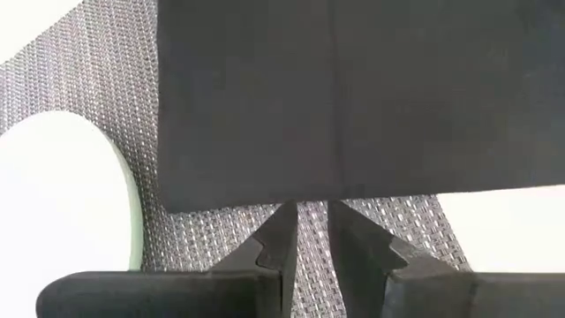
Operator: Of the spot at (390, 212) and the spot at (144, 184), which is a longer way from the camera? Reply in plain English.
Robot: The more distant is the spot at (144, 184).
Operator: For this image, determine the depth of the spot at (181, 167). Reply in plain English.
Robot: About 0.200 metres from the camera.
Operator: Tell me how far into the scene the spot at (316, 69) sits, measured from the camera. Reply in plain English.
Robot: Looks like 0.178 metres.
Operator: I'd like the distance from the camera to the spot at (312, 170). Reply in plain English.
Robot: 0.166 metres.
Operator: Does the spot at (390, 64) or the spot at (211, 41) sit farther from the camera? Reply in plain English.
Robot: Looks like the spot at (211, 41).
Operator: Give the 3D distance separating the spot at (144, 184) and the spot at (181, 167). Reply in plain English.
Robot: I'd say 0.035 metres.
